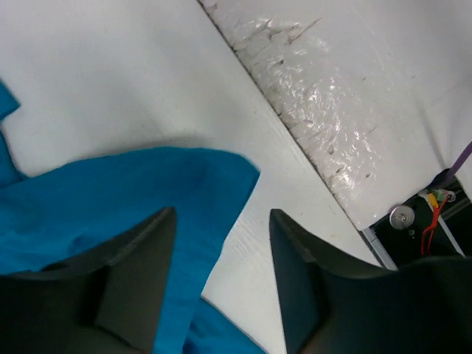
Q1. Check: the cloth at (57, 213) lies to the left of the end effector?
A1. yes

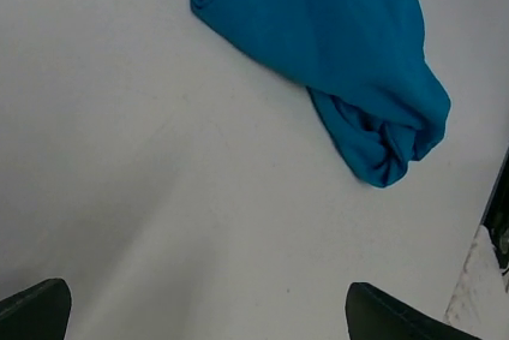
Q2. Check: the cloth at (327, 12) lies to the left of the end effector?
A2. no

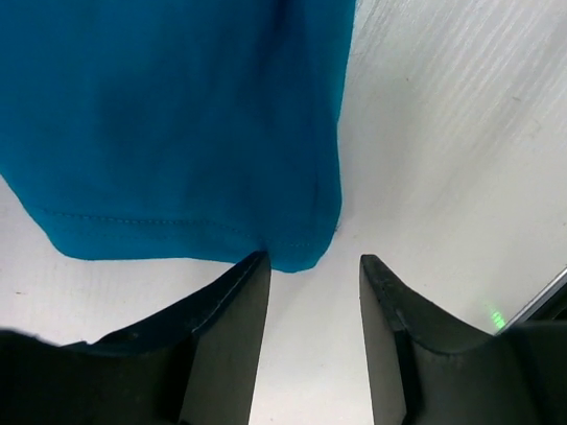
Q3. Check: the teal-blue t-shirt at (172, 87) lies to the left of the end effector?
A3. yes

